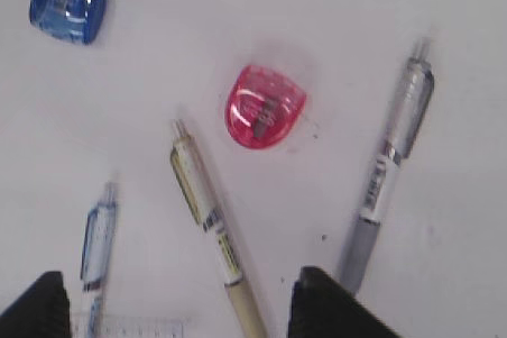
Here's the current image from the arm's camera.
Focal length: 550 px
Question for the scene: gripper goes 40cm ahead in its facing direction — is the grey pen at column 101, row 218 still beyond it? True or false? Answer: false
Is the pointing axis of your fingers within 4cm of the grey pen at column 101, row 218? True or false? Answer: false
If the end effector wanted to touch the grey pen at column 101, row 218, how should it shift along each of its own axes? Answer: 4.0cm left / 8.3cm down / 17.8cm forward
